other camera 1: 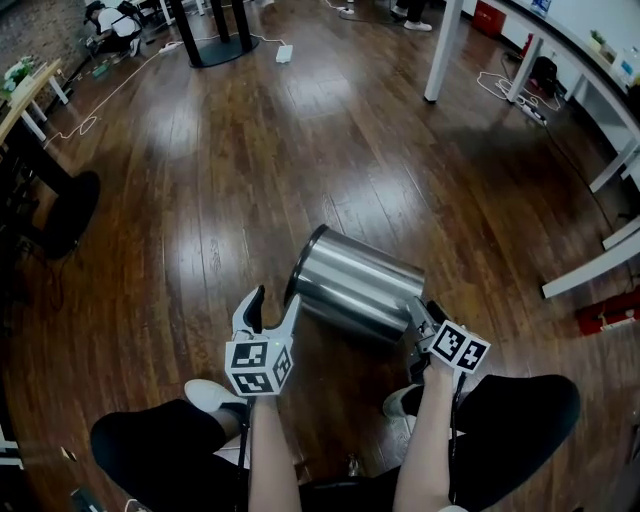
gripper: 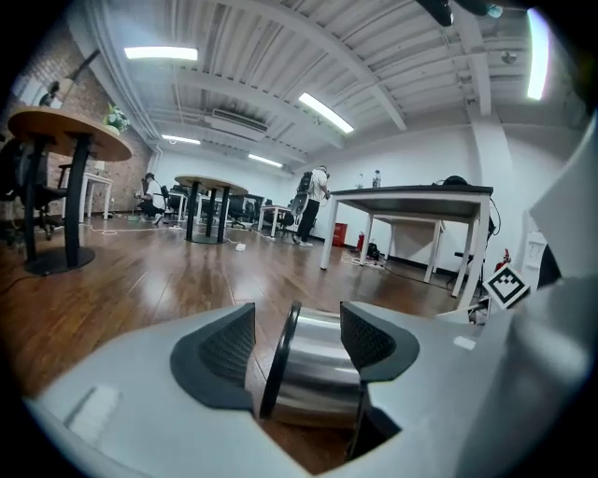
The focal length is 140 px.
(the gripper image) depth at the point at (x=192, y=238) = 153 centimetres
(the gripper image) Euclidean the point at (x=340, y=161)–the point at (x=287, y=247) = 294 centimetres
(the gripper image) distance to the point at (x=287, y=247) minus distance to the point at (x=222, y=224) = 48 centimetres
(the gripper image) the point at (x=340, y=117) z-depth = 199 centimetres
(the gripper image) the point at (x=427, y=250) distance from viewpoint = 186 centimetres
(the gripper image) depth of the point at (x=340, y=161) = 354 centimetres
